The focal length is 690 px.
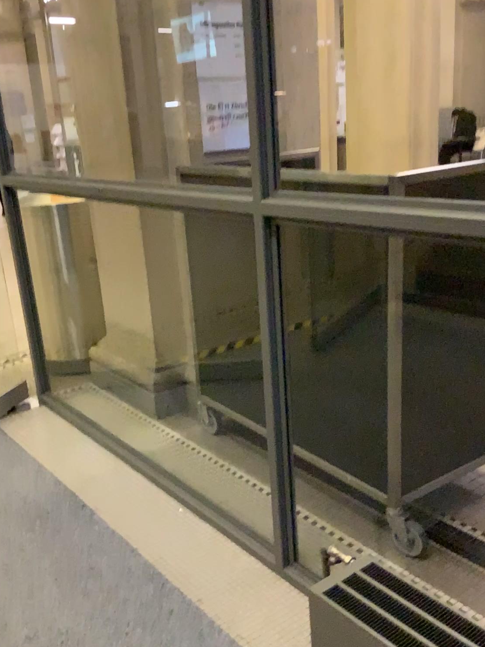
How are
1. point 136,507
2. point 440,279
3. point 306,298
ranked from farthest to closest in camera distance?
point 136,507 → point 306,298 → point 440,279

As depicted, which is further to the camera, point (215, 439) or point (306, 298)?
point (215, 439)

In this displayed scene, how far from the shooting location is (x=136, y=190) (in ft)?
9.39

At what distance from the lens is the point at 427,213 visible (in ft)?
4.42

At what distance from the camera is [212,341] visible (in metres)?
2.92

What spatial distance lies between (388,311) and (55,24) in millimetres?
2082

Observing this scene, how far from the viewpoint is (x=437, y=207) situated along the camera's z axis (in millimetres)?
1361

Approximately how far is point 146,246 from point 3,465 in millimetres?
1208

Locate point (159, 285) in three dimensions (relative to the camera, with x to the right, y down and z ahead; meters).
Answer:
(-0.40, -0.18, 3.35)

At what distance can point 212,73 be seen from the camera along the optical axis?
10.0 ft

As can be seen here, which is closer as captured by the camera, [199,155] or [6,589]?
[6,589]

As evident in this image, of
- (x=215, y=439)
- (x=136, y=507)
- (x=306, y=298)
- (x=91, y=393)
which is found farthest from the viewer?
(x=91, y=393)

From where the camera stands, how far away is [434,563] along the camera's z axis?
2168 mm

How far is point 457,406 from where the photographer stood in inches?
91.0

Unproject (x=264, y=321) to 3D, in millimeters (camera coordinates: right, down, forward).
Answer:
(64, -5, 2030)

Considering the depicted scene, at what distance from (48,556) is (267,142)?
1507mm

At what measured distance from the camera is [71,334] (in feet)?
12.9

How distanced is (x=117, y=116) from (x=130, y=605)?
217 centimetres

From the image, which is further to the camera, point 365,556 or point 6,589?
point 6,589

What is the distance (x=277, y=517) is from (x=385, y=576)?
2.05 feet

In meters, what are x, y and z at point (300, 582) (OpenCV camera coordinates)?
(0.17, 0.77, 2.04)

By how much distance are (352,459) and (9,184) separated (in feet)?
6.94

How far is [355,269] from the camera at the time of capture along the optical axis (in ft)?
6.98
